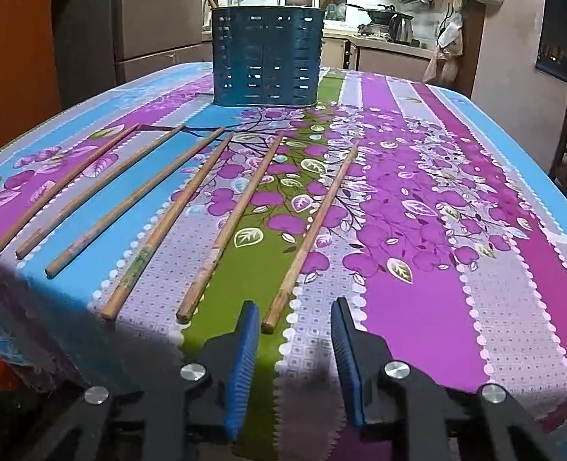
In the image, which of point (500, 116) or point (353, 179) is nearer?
point (353, 179)

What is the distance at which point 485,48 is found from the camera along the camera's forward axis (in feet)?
3.786

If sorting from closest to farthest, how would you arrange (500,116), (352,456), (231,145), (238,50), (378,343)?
(378,343) < (352,456) < (231,145) < (238,50) < (500,116)

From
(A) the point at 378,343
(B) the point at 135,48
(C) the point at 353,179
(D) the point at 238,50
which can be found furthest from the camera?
(B) the point at 135,48

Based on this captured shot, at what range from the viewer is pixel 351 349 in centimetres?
8.8

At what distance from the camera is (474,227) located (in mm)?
214

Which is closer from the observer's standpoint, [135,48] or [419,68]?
[135,48]

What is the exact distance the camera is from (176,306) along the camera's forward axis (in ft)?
0.499

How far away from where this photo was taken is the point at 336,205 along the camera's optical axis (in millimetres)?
230

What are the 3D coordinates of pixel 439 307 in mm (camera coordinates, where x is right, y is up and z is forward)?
(83, -41, 154)

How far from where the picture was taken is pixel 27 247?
0.176 metres

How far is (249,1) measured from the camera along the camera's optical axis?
294.0cm

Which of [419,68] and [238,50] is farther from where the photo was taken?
[419,68]

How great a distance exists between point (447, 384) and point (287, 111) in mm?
379

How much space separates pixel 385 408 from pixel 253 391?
8.7cm

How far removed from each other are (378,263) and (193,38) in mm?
1433

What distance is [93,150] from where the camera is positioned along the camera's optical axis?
0.311m

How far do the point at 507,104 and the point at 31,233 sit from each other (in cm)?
187.8

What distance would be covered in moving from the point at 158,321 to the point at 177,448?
0.329ft

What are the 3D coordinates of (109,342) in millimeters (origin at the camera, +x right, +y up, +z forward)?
(-95, -61, 150)

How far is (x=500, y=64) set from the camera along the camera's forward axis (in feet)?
3.885

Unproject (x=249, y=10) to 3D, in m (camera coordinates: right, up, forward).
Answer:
(-0.046, 0.280, 0.341)

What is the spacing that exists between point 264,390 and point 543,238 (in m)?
0.246
